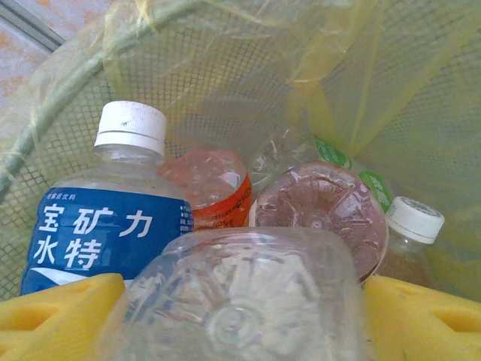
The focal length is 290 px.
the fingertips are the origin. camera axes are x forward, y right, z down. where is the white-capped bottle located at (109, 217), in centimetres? 0.9, -4.8, -2.1
